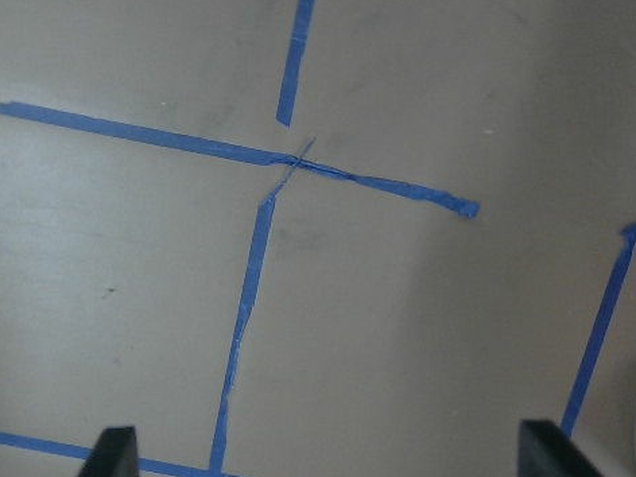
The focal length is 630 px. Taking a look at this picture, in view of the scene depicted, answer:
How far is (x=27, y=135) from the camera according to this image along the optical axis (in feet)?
1.279

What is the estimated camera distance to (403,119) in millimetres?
397

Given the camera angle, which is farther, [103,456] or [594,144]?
[594,144]

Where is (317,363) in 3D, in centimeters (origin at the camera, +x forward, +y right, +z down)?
(43.6, -0.1, 8.6)

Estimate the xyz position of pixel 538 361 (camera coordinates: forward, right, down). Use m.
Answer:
(0.441, 0.149, 0.084)

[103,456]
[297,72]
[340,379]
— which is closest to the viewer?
[103,456]

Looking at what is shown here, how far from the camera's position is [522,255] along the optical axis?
0.422 meters

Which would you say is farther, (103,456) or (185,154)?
(185,154)

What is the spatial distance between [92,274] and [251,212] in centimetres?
11.6

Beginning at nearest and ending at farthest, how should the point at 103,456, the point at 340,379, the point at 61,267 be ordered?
the point at 103,456, the point at 61,267, the point at 340,379

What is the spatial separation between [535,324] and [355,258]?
13.0 centimetres

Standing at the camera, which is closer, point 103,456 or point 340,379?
point 103,456

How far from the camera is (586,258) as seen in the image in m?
0.424

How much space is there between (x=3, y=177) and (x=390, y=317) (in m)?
0.273

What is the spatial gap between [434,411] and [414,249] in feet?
0.387

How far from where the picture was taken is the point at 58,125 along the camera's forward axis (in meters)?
0.389

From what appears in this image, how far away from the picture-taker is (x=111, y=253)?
411mm

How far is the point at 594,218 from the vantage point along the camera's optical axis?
0.417m

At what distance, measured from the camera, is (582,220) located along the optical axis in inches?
16.43

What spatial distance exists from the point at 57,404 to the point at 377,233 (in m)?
0.255

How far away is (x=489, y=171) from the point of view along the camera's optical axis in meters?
0.407

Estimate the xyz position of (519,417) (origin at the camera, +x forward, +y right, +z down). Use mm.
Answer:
(451, 140, 124)

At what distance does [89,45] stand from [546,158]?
0.297 meters
